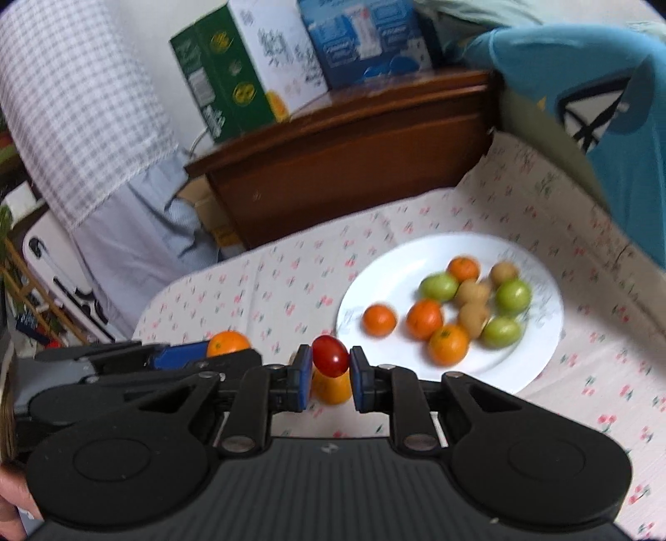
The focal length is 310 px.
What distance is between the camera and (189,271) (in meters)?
0.67

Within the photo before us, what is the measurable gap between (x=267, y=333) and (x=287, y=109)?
1.050 feet

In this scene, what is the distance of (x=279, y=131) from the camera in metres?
0.39

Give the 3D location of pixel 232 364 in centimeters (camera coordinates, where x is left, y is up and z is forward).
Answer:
(5.5, -4.8, 16.6)

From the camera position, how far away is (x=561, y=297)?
0.22m

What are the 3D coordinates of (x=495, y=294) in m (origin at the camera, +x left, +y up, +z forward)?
(-0.150, -0.013, 0.252)

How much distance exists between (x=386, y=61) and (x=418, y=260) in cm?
43.5

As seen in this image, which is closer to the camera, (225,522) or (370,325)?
(225,522)

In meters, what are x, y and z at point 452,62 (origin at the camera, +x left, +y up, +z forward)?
(-0.231, 0.410, 0.444)

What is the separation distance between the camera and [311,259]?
0.40 meters

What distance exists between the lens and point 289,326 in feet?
1.07

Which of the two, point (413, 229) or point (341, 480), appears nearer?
point (341, 480)

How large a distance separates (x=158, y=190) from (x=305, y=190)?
0.38 metres

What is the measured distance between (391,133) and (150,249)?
0.56 meters

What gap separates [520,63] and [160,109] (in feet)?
2.59

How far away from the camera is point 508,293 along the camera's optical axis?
22.2cm

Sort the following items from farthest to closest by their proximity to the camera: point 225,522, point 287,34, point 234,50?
point 287,34 > point 234,50 > point 225,522

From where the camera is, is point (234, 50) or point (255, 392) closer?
point (255, 392)

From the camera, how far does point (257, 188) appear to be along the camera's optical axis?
464mm

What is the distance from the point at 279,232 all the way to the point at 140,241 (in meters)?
0.35

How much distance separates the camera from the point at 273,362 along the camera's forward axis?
0.967 feet

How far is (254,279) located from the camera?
41.3 centimetres

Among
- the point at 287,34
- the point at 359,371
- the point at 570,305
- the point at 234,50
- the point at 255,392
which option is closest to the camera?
the point at 255,392
